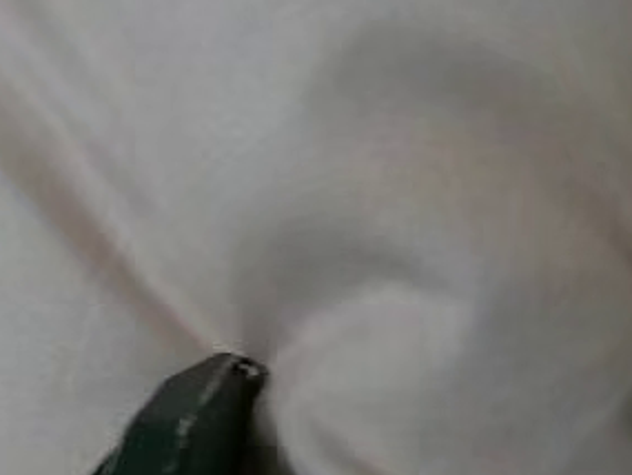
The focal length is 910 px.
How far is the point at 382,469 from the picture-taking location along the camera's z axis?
0.090m

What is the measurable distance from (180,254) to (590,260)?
1.84 inches

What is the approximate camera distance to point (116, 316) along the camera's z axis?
0.110m

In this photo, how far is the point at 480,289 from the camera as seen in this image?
8.8cm

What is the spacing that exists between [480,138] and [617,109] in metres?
0.017

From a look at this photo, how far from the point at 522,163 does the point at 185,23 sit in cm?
4.1

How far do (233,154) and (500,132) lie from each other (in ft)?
0.094

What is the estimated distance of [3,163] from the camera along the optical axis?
0.119 m

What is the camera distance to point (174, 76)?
0.345ft

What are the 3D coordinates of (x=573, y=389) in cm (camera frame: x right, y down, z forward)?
(2.6, 1.5, 8.9)

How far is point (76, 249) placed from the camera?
114 mm

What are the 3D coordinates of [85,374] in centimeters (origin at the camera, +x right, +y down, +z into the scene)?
(-2.7, 1.6, 11.0)

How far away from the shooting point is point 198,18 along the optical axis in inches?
4.03

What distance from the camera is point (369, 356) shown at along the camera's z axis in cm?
9.3

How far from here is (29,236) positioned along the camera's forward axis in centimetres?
11.6

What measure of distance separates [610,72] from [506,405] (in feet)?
0.121

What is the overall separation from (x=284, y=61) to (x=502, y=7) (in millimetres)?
23

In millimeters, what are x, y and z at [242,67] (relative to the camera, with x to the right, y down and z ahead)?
(-7, -18, 98)
